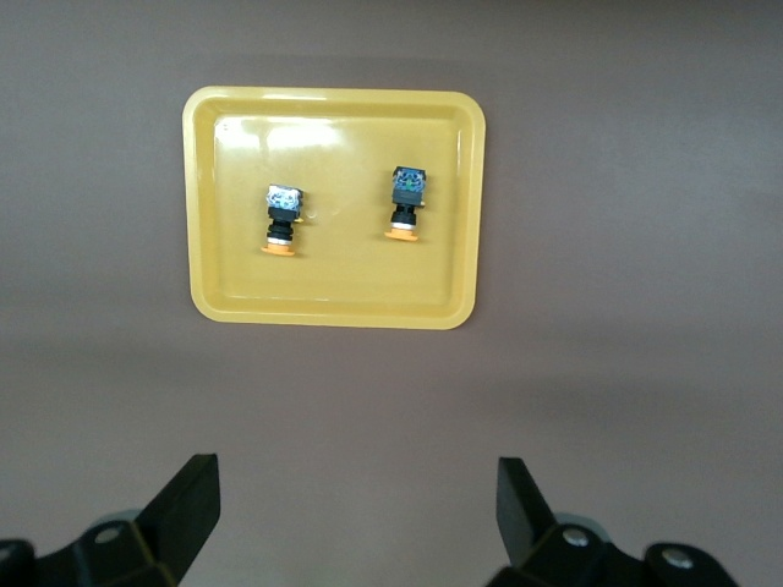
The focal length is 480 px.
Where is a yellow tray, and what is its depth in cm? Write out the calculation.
Pixel: (330, 143)
Opposite edges: (187, 202), (478, 211)
Apparent size = sqrt((478 - 187)^2 + (211 - 202)^2) = 291 px
Real size: about 33.6 cm
Depth = focal length * real size / apparent size = 480 * 33.6 / 291 = 55.4 cm
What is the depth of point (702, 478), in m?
0.61
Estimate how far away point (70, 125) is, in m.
0.55
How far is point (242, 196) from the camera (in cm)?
56.5
